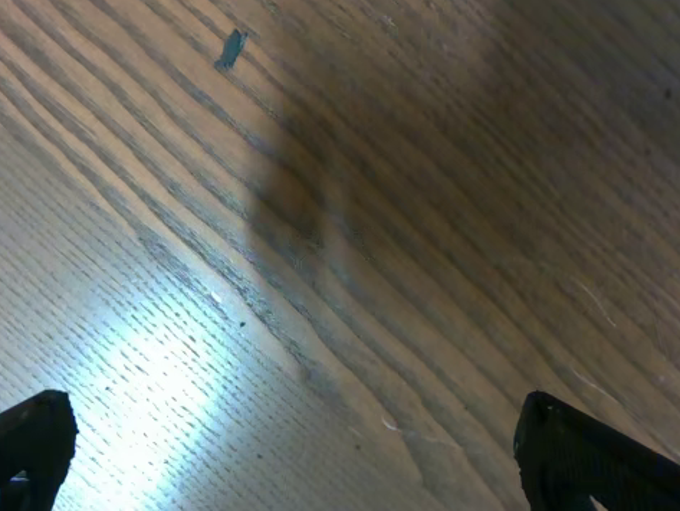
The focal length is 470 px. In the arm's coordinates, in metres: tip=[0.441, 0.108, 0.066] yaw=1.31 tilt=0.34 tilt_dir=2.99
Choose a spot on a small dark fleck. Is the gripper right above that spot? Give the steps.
Small dark fleck: at (236, 38)
Spot straight below the gripper: (291, 317)
Offset right in the picture ≈ -0.021 m
Offset up in the picture ≈ 0.100 m
Picture right, in the arm's axes = (cos(yaw), sin(yaw)) = (cos(1.31), sin(1.31)) = (0.258, 0.966)
Picture up, in the arm's axes = (-sin(yaw), cos(yaw)) = (-0.966, 0.258)
Move = offset right * picture right + offset up * picture up = -0.021 * (0.258, 0.966) + 0.100 * (-0.966, 0.258) = (-0.102, 0.006) m
Target = tip + move = (0.441, 0.108) + (-0.102, 0.006) = (0.339, 0.114) m
Length of the move = sqrt((-0.102)^2 + 0.006^2) = 0.102 m
Lined up (within 0.02 m)? 0.102 >= 0.02, so no
